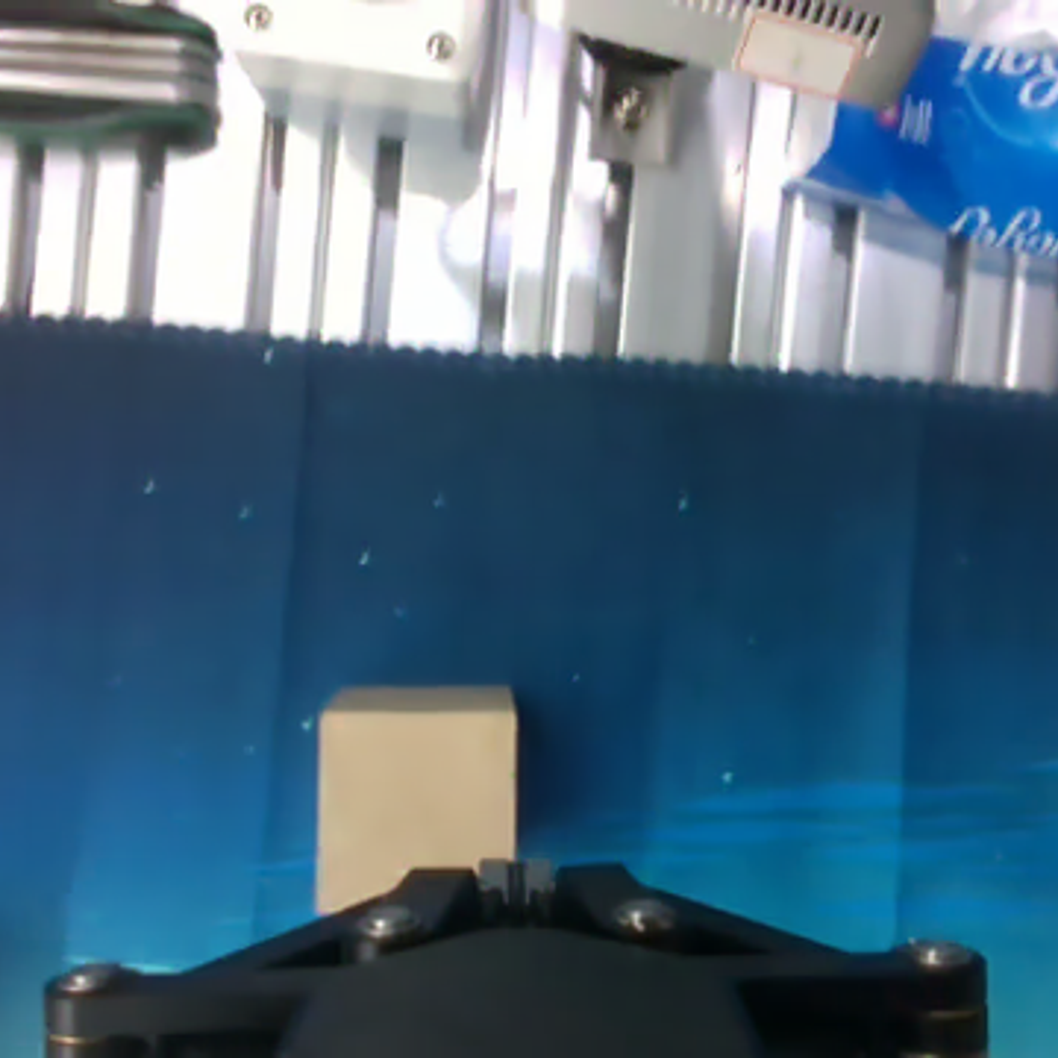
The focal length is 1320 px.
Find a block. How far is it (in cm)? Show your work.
Location: (421, 792)
Endpoints: (318, 799), (515, 799)
Size in the image = 515 - 318 = 197 px
True size ≈ 5.9 cm
Depth = focal length * true size / size in the image = 1320 * 5.9 / 197 = 39.5 cm
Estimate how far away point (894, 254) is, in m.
0.464
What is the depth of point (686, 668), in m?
0.460
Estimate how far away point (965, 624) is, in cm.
46.4
